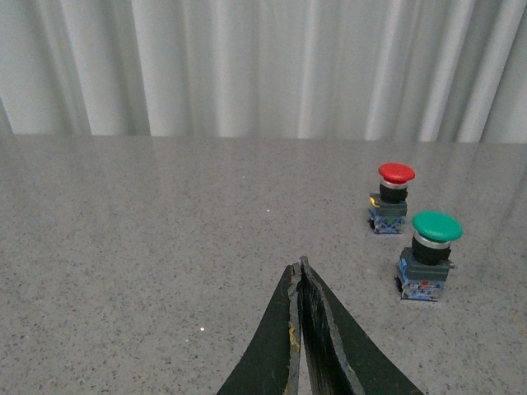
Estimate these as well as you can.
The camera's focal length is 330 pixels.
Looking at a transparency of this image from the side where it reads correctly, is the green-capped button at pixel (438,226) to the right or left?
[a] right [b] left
a

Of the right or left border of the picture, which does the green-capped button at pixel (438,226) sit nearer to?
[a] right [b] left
a

